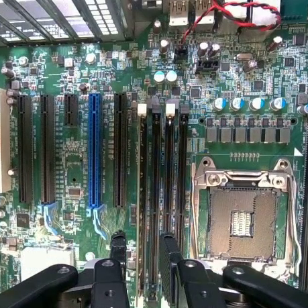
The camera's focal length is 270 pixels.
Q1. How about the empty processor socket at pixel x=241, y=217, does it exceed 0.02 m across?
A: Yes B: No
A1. A: Yes

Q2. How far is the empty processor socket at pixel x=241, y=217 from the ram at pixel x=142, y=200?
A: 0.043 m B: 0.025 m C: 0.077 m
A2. C: 0.077 m

